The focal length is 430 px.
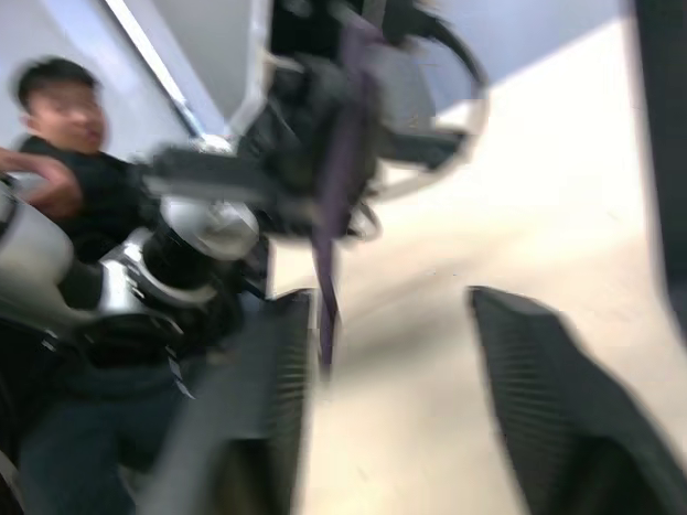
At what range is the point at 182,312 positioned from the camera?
0.309 m

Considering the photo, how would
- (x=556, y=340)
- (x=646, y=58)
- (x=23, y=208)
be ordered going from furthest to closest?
(x=23, y=208) > (x=646, y=58) > (x=556, y=340)

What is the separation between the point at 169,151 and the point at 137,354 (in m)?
0.208

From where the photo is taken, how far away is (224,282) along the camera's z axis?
1.075 feet

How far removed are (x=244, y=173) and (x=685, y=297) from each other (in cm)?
20.8

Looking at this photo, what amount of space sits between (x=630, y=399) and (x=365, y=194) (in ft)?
0.407

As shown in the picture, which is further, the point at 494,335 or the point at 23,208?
the point at 23,208

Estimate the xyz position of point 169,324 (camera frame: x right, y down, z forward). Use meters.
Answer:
(-0.125, 0.048, 0.310)

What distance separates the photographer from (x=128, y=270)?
296 mm

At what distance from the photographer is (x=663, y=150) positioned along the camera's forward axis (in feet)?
0.535

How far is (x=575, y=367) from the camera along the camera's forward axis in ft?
0.218

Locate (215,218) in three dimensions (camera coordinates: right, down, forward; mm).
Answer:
(-77, -23, 259)

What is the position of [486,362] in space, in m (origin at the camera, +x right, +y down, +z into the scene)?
(0.030, 0.022, 0.090)

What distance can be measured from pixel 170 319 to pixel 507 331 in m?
0.278

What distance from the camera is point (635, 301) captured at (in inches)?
9.18

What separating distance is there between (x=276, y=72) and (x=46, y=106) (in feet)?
3.439

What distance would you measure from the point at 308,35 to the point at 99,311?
230 millimetres

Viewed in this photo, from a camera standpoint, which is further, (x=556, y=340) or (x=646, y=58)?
(x=646, y=58)

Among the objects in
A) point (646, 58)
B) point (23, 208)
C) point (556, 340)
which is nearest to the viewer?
point (556, 340)

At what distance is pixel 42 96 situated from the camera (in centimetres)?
95.5

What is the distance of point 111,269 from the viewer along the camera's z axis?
303mm

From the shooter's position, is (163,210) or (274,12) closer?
(274,12)

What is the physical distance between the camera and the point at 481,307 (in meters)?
0.095
